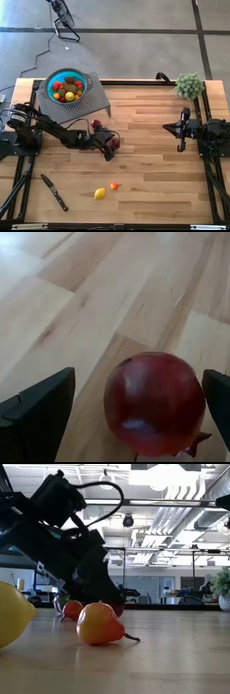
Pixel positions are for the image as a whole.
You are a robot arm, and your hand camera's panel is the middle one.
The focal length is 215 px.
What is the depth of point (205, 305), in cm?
17.8
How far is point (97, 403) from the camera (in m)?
0.124
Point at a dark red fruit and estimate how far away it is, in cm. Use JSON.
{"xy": [154, 402], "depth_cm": 8.7}
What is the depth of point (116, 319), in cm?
15.9
